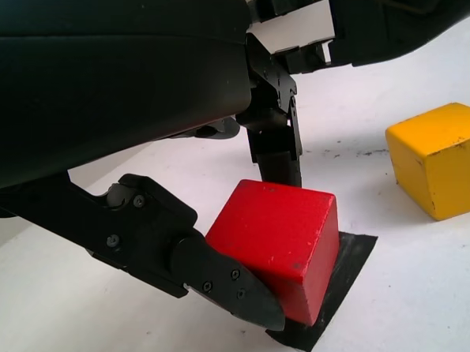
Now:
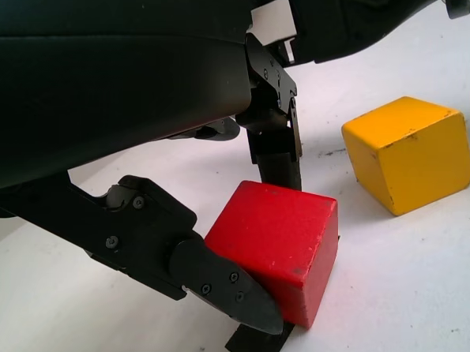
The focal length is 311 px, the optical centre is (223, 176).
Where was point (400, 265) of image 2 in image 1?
[439, 268]
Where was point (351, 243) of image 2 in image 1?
[387, 245]
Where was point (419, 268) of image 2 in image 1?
[457, 273]
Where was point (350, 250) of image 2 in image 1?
[387, 250]
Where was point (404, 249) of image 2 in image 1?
[442, 253]
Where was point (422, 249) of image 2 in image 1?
[462, 254]
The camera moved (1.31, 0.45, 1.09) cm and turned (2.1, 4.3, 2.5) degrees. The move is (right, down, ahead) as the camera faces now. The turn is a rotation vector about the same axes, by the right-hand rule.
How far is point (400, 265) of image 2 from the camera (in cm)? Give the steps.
In image 1: (439, 268)
Lens distortion: small
Without the rotation = (439, 268) rotated by (-2.1, -4.3, -2.5) degrees = (412, 267)
Parallax in x = 412 - 400 = 12 px
Pixels from centre = 412 - 223 = 189 px
Depth = (focal length * move right - pixels from centre * move ahead) / parallax = (311 * 1.31 - 189 * 1.09) / 12 = (407.41 - 206.01) / 12 = 201.4 / 12 = 16.8 cm
